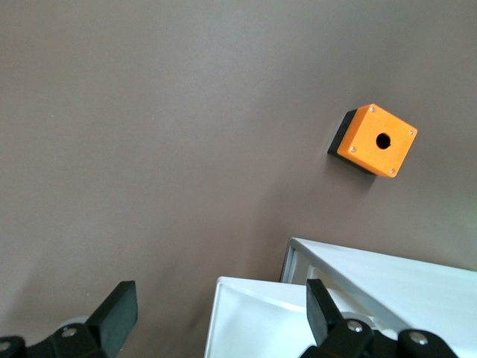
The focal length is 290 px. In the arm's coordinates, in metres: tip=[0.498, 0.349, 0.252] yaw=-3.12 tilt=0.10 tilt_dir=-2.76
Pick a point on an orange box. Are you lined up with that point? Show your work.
Orange box: at (373, 141)
Spot straight below the gripper: (213, 207)
Gap right in the image ≈ 0.208 m
Gap up in the image ≈ 0.092 m
Image right, in the arm's axes = (cos(yaw), sin(yaw)) = (cos(-3.12), sin(-3.12)) = (-1.000, -0.022)
Image up, in the arm's axes = (-sin(yaw), cos(yaw)) = (0.022, -1.000)
Move = gap right × image right + gap up × image up = 0.208 × (-1.000, -0.022) + 0.092 × (0.022, -1.000) = (-0.206, -0.097) m
Goal = tip + move = (0.498, 0.349) + (-0.206, -0.097) = (0.292, 0.252) m
Length of the move = √((-0.206)² + (-0.097)²) = 0.228 m
Lined up (within 0.02 m)? 0.228 ≥ 0.02, so no
